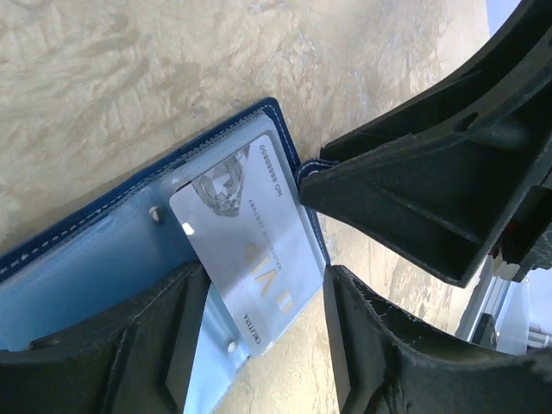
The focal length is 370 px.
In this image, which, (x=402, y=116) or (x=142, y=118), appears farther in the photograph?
(x=402, y=116)

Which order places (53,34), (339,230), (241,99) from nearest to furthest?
(53,34)
(241,99)
(339,230)

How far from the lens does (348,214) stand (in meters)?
0.167

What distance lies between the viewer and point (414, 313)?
32.2 cm

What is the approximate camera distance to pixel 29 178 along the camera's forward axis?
0.112 meters

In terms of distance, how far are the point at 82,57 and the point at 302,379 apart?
0.194m

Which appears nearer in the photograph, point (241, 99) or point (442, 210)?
point (442, 210)

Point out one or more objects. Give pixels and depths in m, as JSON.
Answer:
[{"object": "whitish credit card", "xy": [244, 228], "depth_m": 0.159}]

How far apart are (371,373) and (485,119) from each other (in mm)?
87

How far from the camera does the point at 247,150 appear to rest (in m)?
0.157

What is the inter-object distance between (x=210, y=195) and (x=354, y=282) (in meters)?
0.065

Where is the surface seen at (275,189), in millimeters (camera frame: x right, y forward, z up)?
(0, 170, 8)

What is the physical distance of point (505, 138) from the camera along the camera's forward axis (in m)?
0.117

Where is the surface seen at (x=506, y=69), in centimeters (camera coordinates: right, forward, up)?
(9.4, 14.8, 5.6)

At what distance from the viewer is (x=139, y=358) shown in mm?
79

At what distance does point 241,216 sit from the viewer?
0.157m

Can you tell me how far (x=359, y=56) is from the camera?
22.9 centimetres

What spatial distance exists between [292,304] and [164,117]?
0.349 ft
